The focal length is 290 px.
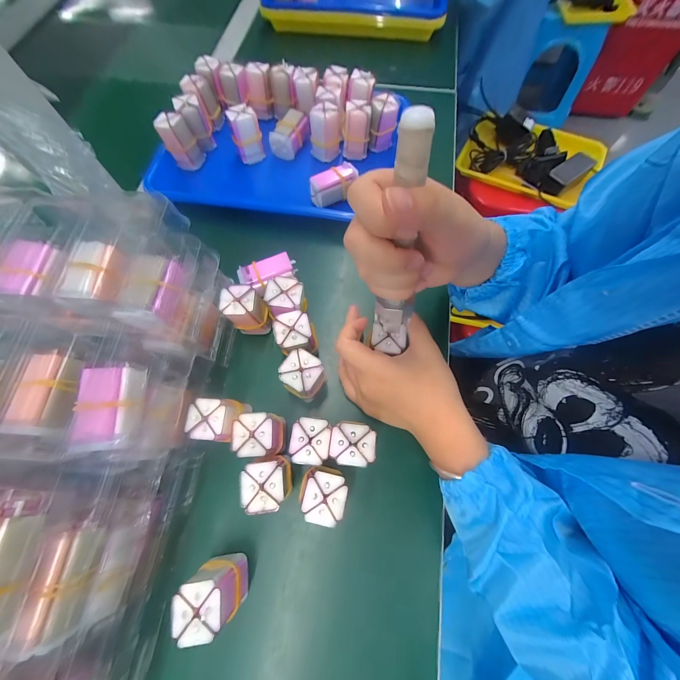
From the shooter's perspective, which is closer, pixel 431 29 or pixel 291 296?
pixel 291 296

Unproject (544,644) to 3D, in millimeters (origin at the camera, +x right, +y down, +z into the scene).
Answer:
(129, 192, 183)

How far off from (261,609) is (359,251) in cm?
29.9

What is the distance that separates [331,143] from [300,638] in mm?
526

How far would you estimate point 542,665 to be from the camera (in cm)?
18.9

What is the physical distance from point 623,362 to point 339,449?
0.197 m

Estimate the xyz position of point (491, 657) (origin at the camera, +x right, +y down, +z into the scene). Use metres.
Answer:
(0.154, 0.323, 0.295)

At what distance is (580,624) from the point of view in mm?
177

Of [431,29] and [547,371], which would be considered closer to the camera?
[547,371]

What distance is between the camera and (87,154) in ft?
0.935

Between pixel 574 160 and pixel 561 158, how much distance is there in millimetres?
31

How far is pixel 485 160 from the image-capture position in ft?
2.408

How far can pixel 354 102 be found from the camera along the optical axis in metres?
0.368

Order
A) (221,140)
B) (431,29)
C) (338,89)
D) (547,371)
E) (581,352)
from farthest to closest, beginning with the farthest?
(431,29)
(221,140)
(338,89)
(547,371)
(581,352)

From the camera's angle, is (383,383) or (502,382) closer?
(383,383)

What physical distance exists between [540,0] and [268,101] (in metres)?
0.902

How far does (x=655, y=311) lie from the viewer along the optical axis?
0.168 meters

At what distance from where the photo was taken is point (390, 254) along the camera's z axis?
17.1 cm

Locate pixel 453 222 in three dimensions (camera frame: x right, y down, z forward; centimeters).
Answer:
(6.2, -6.4, 15.8)

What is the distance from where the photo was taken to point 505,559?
204mm

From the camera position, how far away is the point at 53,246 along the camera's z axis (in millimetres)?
250

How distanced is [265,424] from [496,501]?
0.181 m

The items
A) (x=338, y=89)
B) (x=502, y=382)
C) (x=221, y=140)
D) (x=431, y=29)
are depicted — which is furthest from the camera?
(x=431, y=29)
